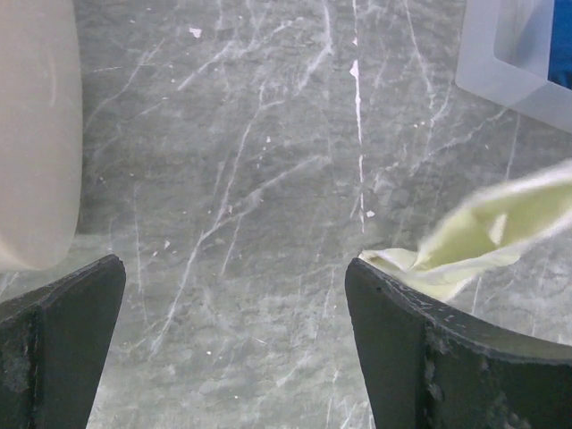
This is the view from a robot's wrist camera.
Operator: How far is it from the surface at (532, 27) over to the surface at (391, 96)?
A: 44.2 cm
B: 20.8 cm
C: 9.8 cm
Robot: B: 20.8 cm
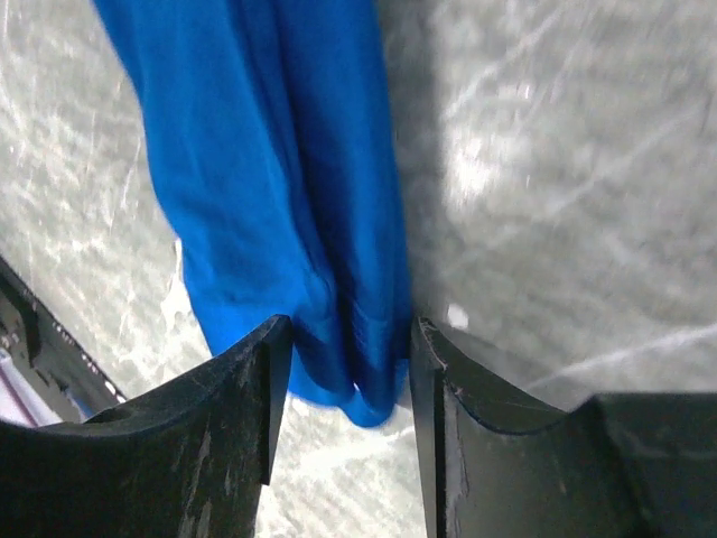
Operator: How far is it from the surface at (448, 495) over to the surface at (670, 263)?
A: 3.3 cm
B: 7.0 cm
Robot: B: 7.0 cm
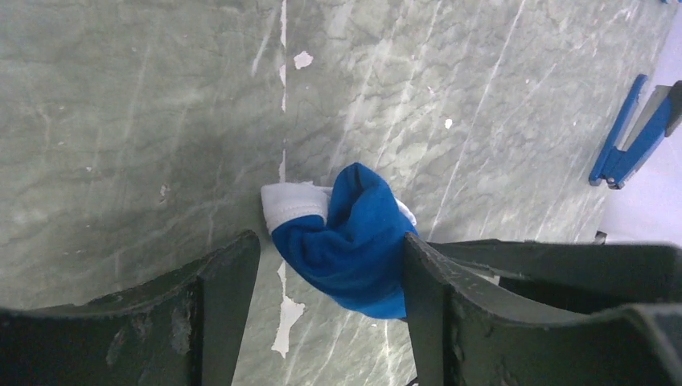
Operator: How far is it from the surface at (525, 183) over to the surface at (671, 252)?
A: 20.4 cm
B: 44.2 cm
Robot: A: 20.4 cm
